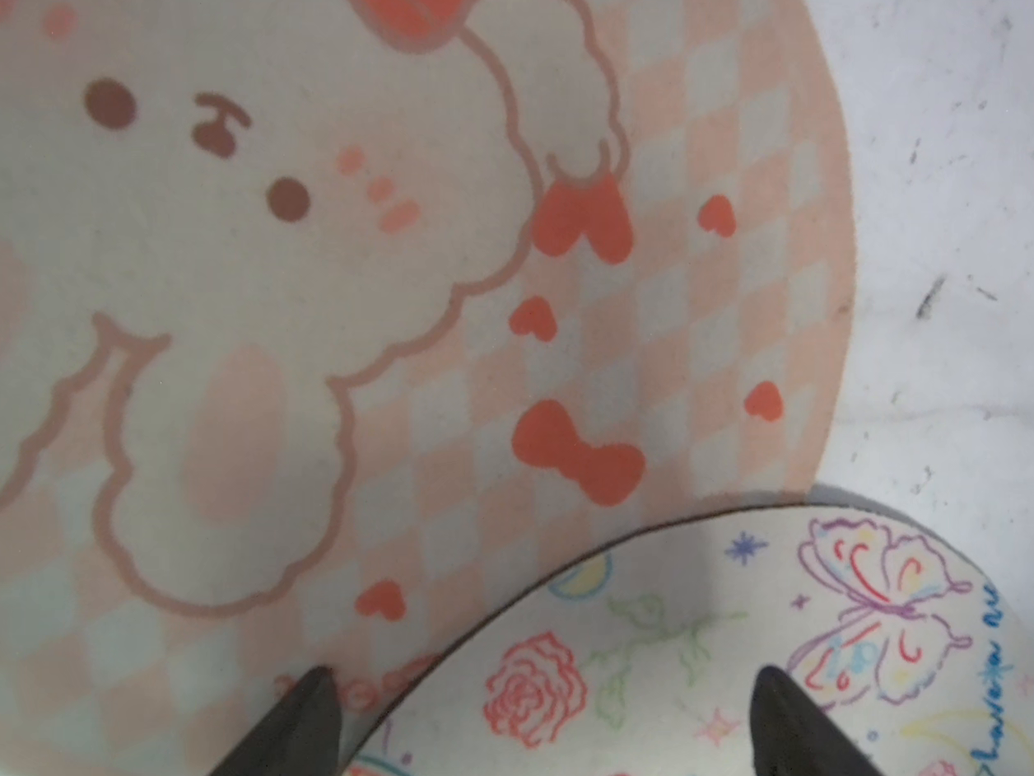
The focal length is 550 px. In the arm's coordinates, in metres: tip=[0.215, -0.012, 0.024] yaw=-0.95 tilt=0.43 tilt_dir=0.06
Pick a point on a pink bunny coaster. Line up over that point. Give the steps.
Pink bunny coaster: pixel (204, 240)
Where the gripper would land: (549, 676)
Gap right in the image ≈ -0.051 m
Gap up in the image ≈ 0.071 m
Image right, in the arm's axes = (cos(yaw), sin(yaw)) = (cos(-0.95), sin(-0.95)) = (0.582, -0.813)
Image up, in the arm's axes = (-sin(yaw), cos(yaw)) = (0.813, 0.582)
Move = gap right × image right + gap up × image up = -0.051 × (0.582, -0.813) + 0.071 × (0.813, 0.582) = (0.028, 0.083) m
Goal = tip + move = (0.215, -0.012) + (0.028, 0.083) = (0.243, 0.071) m
Length of the move = √(0.028² + 0.083²) = 0.088 m
Lined up before moving (within 0.02 m)? 0.088 ≥ 0.02, so no
